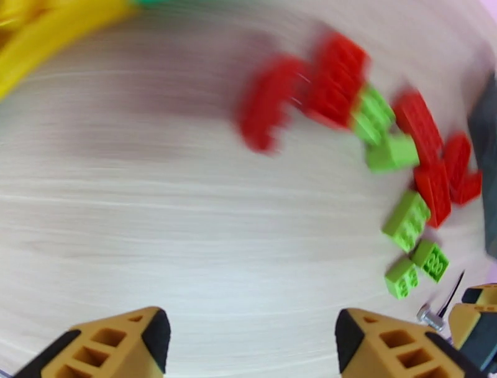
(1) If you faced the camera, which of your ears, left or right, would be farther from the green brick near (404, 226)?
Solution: right
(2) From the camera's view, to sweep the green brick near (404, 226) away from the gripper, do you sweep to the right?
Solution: yes
